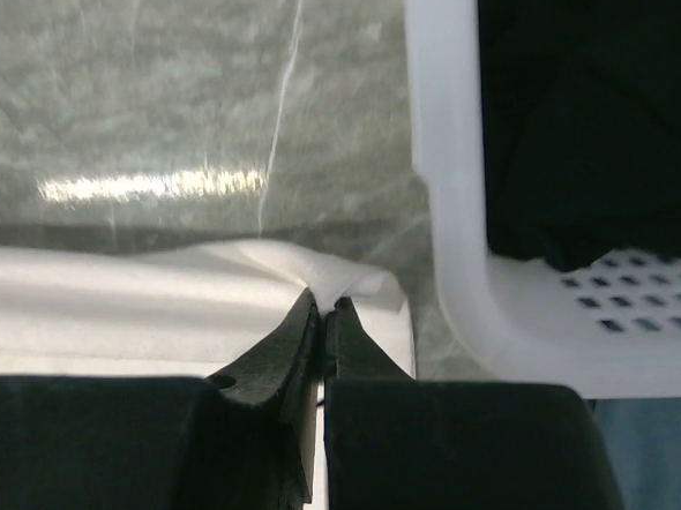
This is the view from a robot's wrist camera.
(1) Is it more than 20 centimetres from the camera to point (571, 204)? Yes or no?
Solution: no
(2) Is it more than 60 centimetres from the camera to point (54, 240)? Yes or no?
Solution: no
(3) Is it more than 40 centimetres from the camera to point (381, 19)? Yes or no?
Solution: no
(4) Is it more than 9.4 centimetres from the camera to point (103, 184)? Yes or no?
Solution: yes
